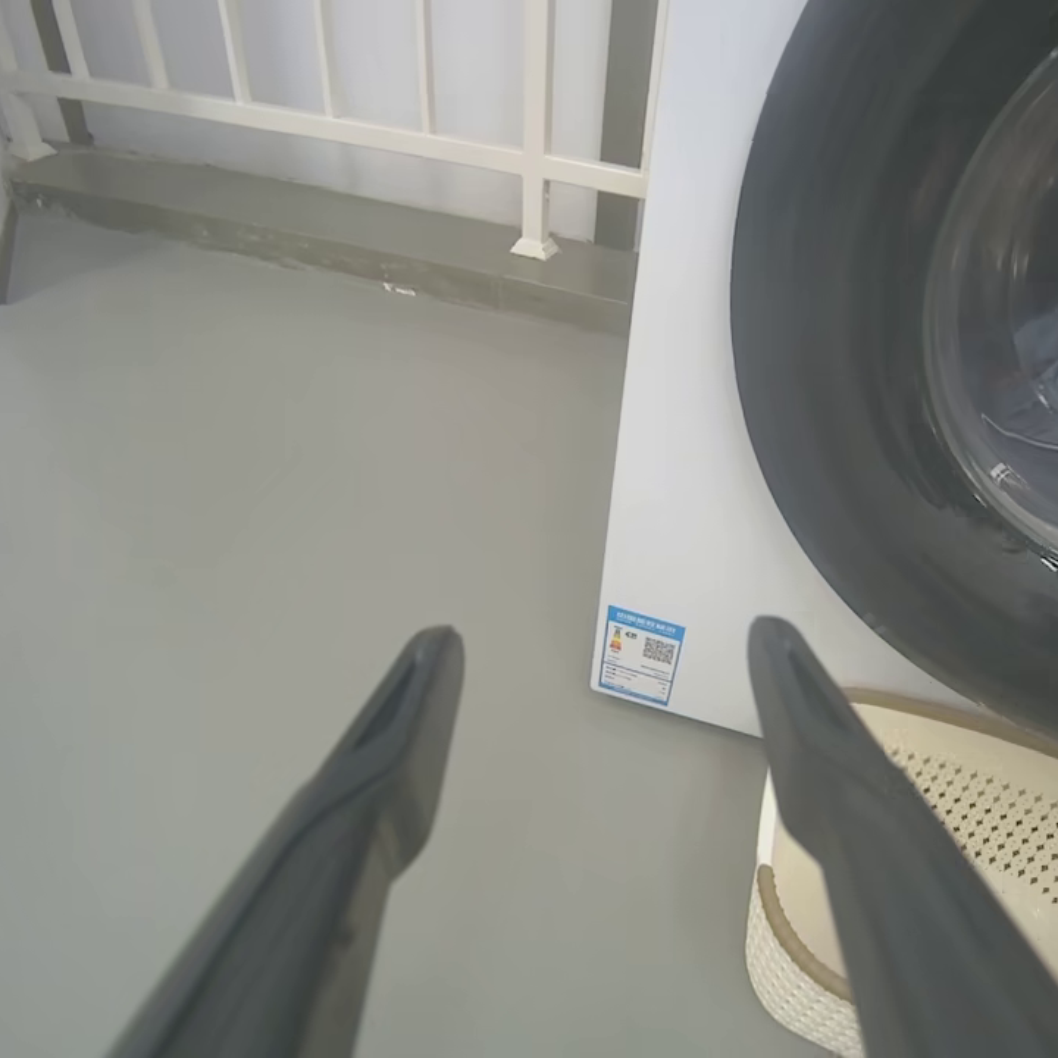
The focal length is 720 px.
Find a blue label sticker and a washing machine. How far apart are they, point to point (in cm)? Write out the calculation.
Blue label sticker: at (639, 653), depth ≈ 58.0 cm
Washing machine: at (684, 443), depth ≈ 45.6 cm
Offset in the image plane ≈ 16.1 cm
Depth offset = 58.0 - 45.6 = 12.4 cm
Straight-line distance = sqrt(offset in the image plane^2 + depth offset^2) = sqrt(16.1^2 + 12.4^2) = 20.3 cm
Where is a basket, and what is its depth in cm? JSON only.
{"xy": [1008, 867], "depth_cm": 53.0}
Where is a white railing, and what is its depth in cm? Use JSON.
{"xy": [537, 115], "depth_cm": 99.0}
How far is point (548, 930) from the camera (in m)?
0.475
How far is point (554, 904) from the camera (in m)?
0.490
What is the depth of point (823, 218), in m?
0.331
